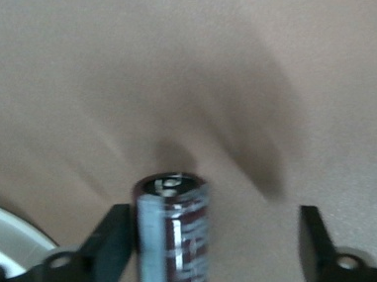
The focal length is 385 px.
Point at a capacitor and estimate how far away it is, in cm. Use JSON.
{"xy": [172, 254], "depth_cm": 13.8}
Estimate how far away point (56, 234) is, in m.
0.172
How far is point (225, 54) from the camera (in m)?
0.163
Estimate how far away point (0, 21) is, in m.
0.157
